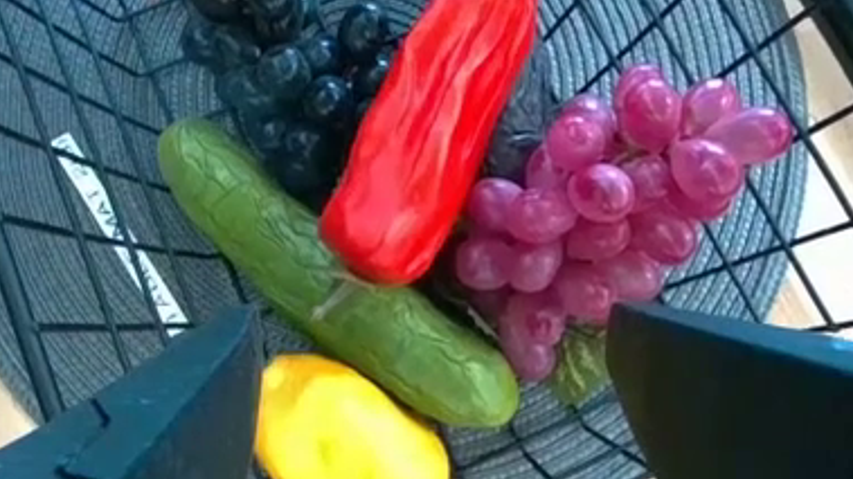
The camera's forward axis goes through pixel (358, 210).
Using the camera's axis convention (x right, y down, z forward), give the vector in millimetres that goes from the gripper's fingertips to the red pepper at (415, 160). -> 4, -33, 119
